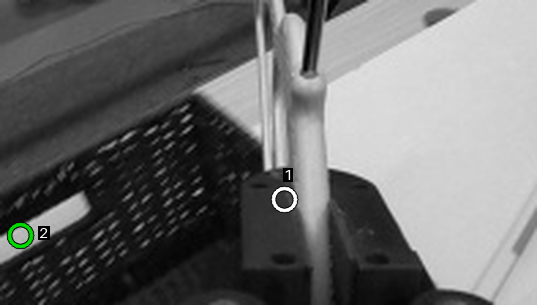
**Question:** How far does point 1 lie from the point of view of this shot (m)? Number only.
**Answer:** 0.101

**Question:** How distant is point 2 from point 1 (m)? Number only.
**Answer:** 0.275

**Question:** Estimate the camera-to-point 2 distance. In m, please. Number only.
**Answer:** 0.332

